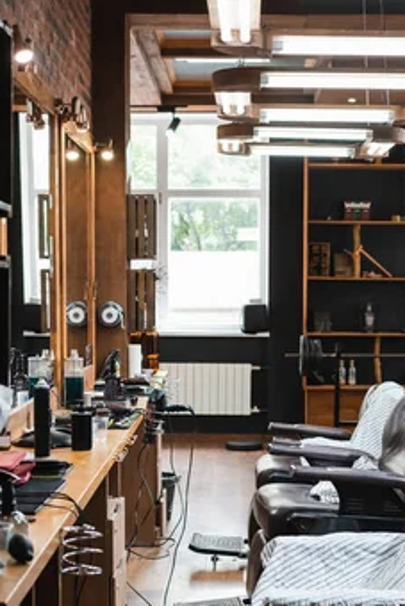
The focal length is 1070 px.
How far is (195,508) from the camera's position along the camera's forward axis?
6.85m

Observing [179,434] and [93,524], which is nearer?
[93,524]

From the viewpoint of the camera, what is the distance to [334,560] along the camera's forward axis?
295 centimetres

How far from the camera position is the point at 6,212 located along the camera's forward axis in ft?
7.14

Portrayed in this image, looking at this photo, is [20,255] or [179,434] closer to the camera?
[20,255]

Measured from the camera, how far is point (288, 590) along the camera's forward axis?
268cm

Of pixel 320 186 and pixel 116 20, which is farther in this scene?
pixel 320 186

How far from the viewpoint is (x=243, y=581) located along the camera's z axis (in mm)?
5144

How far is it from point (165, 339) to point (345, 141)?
4307 mm

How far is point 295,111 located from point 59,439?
229 centimetres

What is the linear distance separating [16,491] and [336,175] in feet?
25.3

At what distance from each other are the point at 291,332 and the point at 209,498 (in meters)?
3.19

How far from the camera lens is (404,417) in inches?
186

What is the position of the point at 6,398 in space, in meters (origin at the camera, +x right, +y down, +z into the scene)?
(-0.37, 0.18, 2.00)

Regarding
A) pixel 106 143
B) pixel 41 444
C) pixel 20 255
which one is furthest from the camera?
pixel 106 143

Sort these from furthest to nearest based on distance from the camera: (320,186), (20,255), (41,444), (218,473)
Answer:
1. (320,186)
2. (218,473)
3. (20,255)
4. (41,444)

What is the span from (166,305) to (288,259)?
1367 millimetres

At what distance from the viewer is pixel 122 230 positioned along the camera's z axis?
653cm

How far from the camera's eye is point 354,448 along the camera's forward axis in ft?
16.9

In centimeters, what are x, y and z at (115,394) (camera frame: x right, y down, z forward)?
(-45, 47, 545)

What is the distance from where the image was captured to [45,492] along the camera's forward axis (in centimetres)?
277

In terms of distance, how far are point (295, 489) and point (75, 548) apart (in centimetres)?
161

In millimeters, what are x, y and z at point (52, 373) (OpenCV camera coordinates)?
(-696, 328, 4948)
